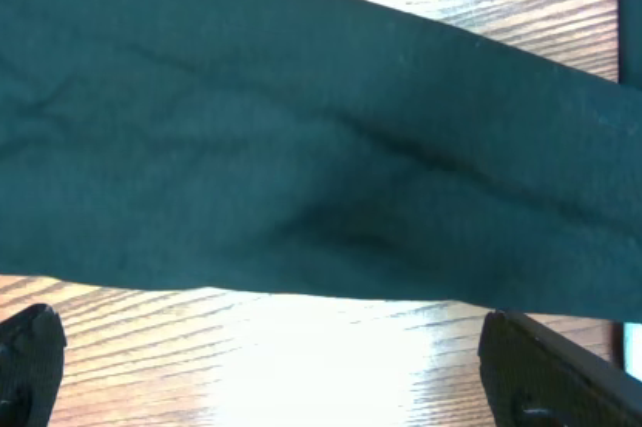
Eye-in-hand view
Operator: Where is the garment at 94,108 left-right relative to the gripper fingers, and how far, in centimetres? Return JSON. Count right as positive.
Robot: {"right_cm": -10.4}
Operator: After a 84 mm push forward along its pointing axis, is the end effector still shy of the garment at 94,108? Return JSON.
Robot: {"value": true}
